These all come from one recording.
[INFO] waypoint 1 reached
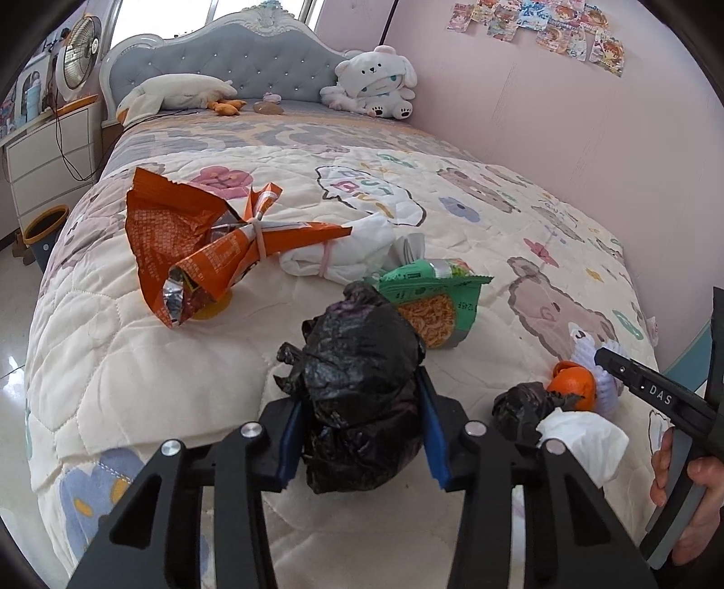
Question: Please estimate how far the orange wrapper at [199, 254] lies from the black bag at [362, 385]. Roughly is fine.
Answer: 10 centimetres

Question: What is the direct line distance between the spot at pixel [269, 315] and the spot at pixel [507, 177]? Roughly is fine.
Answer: 133 centimetres

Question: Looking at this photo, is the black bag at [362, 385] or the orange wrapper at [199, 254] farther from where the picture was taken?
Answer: The orange wrapper

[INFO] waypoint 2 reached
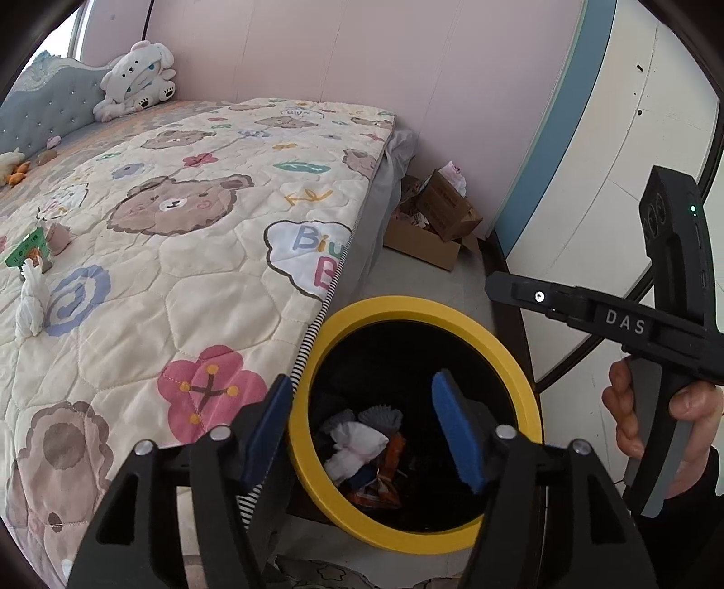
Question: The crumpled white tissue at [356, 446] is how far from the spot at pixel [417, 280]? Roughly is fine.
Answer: 98 centimetres

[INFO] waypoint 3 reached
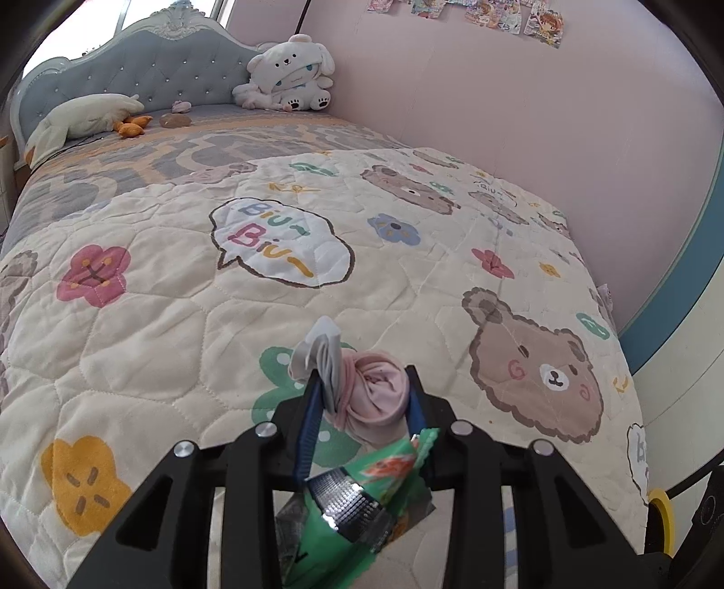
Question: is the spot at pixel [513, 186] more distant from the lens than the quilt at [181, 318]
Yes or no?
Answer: Yes

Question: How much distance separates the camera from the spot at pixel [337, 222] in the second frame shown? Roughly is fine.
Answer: 36 centimetres

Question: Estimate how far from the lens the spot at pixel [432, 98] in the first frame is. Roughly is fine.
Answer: 153 centimetres

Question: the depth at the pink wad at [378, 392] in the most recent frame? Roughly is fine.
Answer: 12 centimetres

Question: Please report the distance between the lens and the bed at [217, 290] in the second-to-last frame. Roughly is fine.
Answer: 23 centimetres

